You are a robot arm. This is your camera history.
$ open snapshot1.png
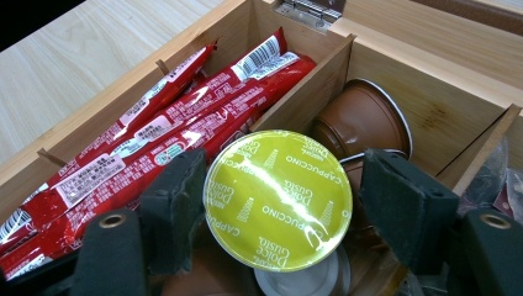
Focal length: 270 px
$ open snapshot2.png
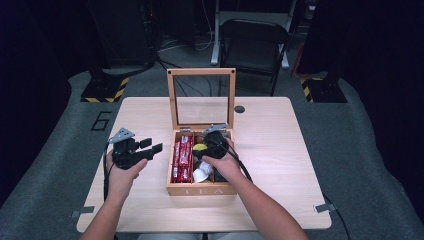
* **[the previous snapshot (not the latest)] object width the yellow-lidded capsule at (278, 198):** 2 inches
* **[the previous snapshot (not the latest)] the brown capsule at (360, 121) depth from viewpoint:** 5 inches
